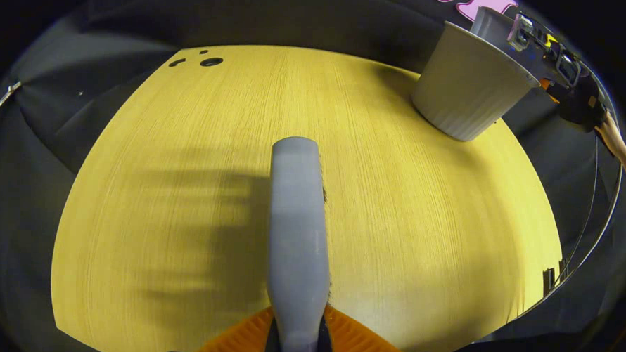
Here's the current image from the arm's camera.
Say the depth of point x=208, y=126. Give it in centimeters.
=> 27.9 centimeters
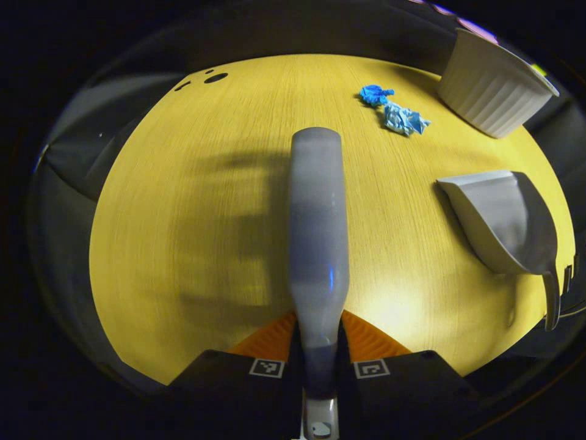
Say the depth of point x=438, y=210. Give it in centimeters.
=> 15.3 centimeters
